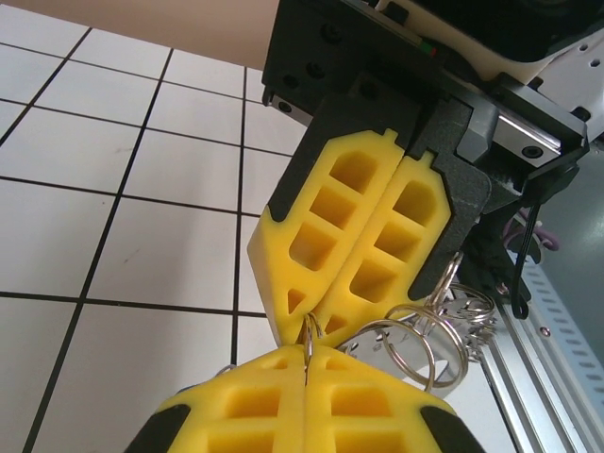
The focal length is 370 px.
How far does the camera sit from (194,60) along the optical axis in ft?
1.64

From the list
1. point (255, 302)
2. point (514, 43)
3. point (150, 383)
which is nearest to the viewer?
point (514, 43)

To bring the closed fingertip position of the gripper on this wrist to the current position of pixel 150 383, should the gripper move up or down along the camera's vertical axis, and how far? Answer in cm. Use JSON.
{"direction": "down", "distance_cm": 5.7}

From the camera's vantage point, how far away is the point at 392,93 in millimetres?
105

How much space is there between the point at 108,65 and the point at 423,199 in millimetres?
452

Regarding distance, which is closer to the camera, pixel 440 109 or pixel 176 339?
pixel 440 109

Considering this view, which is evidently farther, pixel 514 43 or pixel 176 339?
pixel 176 339

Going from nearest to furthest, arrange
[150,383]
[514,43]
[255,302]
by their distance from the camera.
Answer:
[514,43]
[150,383]
[255,302]

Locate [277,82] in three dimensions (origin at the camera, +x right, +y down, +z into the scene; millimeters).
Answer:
(-8, -51, 131)

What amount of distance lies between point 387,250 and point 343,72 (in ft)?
0.18

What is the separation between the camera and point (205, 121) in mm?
412

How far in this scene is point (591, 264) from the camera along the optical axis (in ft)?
1.46

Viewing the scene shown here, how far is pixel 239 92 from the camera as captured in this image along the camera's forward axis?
0.48m

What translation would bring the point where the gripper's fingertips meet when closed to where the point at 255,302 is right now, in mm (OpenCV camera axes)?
(-35, 21, 183)

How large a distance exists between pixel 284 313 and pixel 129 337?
17.5 cm

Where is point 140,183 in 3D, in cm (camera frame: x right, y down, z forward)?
(-13.9, -3.9, 32.2)

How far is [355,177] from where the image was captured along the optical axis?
0.350 feet

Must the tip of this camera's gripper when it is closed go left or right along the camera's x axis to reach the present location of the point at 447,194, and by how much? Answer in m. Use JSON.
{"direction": "right", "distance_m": 0.040}

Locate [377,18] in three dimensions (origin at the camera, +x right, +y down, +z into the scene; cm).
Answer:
(2.2, -5.9, 10.4)

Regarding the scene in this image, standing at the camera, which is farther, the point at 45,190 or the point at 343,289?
the point at 45,190

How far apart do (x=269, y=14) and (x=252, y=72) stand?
9.1cm

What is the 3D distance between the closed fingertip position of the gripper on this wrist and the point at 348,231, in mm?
36

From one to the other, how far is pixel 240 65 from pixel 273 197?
0.49m

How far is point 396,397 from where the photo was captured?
0.220 feet

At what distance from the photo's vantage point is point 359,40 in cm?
10.3

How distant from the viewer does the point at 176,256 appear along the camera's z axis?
0.930 ft

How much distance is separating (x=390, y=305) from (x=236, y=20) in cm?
55.2
